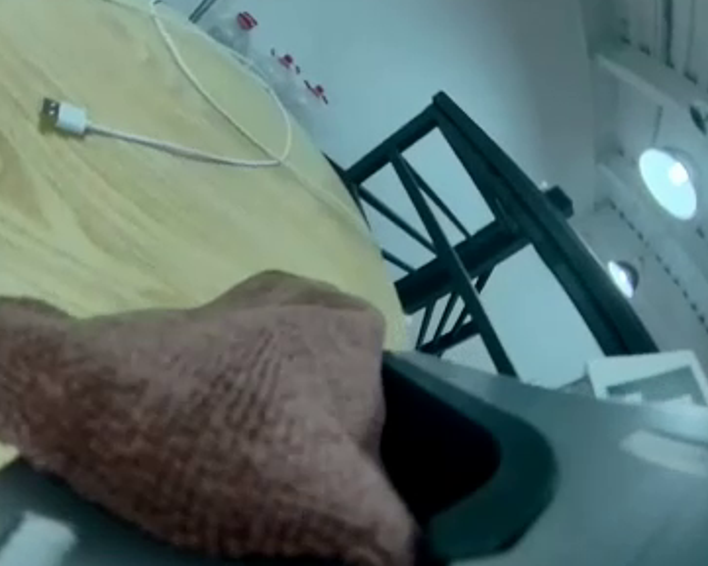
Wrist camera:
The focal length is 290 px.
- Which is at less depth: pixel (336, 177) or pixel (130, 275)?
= pixel (130, 275)
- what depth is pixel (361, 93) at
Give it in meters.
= 1.696
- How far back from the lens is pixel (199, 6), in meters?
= 1.028
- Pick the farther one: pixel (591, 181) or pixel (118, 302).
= pixel (591, 181)
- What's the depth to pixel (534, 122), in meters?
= 2.168
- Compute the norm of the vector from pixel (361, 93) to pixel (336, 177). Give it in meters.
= 1.704
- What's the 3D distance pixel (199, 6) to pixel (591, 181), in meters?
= 4.615
